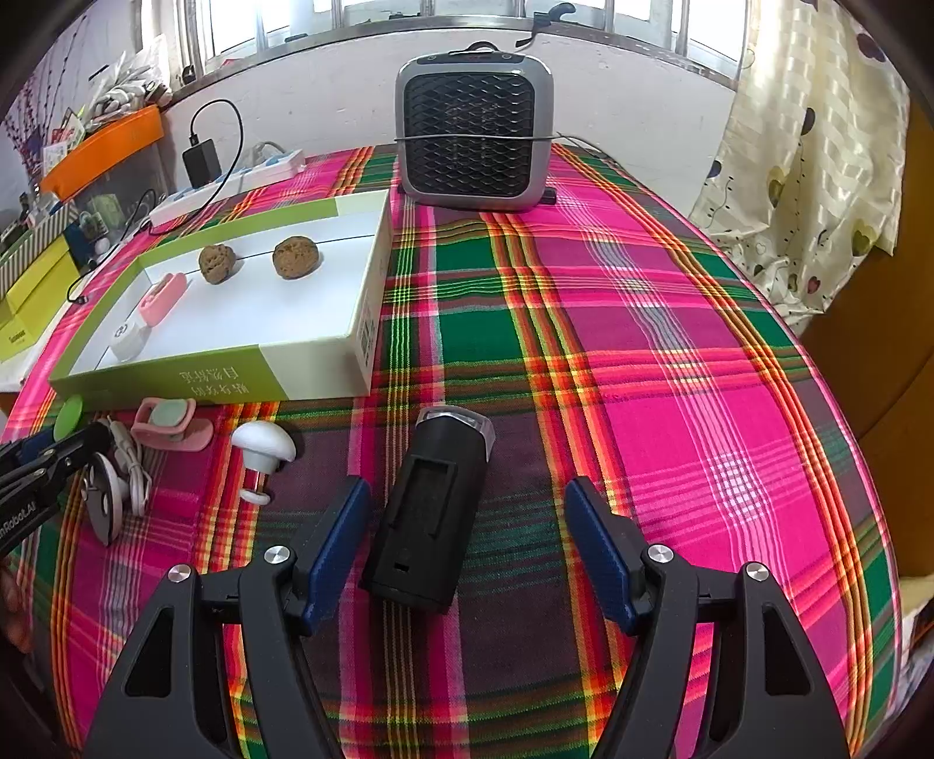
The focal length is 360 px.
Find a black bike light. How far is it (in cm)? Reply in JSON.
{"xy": [423, 536], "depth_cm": 9.5}
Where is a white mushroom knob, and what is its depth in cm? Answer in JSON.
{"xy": [264, 444], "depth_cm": 11.1}
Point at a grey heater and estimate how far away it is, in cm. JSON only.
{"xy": [488, 98], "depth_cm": 18.3}
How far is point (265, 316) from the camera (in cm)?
18.2
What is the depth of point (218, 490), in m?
0.120
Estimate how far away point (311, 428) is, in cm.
13.9
